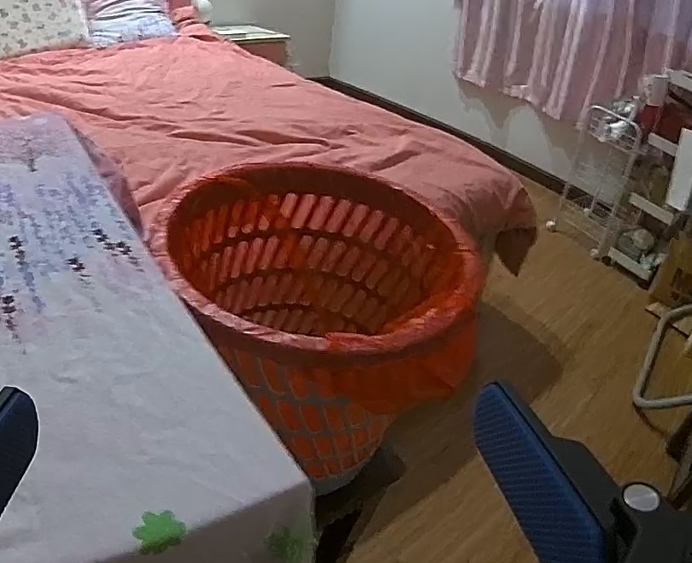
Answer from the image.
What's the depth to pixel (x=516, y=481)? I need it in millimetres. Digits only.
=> 95
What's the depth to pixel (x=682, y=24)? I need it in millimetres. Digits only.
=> 1683
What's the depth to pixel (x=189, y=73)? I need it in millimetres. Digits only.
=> 1729
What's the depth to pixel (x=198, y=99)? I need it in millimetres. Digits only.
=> 1505
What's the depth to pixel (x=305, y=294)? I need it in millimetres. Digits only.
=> 617
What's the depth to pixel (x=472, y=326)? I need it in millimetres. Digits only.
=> 417
